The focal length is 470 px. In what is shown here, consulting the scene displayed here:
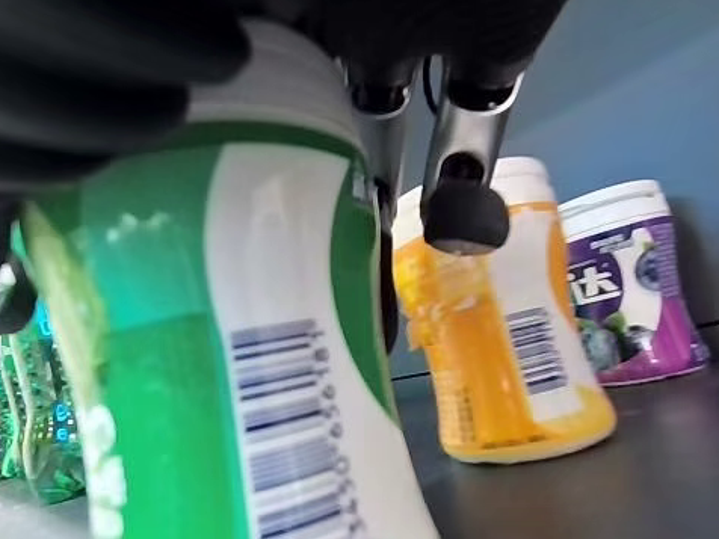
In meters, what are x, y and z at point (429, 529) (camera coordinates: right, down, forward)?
(0.009, 0.035, 0.063)

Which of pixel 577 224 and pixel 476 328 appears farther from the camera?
pixel 577 224

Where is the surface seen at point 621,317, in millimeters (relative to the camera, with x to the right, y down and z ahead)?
(123, 23, 232)

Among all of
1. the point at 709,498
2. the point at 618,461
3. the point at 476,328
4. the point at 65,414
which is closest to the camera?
the point at 709,498

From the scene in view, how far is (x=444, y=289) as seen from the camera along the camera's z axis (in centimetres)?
14.3

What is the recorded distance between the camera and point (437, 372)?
149 mm

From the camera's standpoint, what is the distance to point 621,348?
23.4 centimetres

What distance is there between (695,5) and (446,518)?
11.21 inches

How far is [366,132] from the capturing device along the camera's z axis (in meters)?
0.10

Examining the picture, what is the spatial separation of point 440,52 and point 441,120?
24mm

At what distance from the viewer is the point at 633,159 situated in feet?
0.92

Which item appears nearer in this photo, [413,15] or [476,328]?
[413,15]

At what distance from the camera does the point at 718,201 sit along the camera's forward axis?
26.0 centimetres

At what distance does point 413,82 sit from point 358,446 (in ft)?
0.23

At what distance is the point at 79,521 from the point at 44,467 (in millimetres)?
58

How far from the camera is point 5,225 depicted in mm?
62

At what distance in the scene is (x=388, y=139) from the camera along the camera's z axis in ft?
0.33
